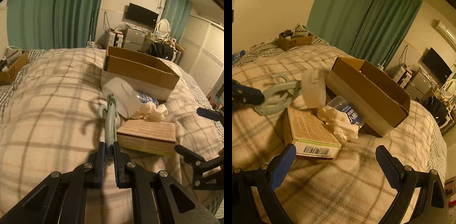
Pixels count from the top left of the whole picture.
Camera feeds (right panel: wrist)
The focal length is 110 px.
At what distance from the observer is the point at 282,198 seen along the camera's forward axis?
0.256 feet

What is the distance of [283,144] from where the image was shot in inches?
5.82

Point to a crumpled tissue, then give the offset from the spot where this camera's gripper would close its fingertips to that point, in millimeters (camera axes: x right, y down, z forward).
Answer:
[341, 126], offset (5, -17, 54)

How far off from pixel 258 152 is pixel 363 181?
6.31 inches

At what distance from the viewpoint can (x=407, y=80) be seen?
1649 millimetres

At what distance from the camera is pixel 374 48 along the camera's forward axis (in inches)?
78.96

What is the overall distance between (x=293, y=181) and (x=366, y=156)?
122 millimetres

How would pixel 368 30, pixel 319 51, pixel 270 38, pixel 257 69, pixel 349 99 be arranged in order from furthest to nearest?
pixel 368 30, pixel 270 38, pixel 319 51, pixel 349 99, pixel 257 69

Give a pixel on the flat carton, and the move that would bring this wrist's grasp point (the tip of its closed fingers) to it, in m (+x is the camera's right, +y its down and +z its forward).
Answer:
[310, 131], offset (-0.038, -0.014, 0.015)

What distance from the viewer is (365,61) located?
37.3cm

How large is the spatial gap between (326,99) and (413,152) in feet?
0.892

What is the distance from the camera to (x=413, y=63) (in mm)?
1718

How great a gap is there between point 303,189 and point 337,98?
19.1 centimetres

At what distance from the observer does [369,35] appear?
185.4 cm

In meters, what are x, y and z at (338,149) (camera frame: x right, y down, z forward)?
(-0.008, 0.055, 0.149)

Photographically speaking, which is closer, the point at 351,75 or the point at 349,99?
the point at 351,75

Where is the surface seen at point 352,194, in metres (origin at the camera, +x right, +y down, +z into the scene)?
(0.012, 0.104, 0.106)

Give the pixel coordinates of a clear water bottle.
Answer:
[350, 112]

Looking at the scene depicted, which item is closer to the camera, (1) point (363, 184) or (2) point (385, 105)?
(1) point (363, 184)

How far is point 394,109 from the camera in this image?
211mm
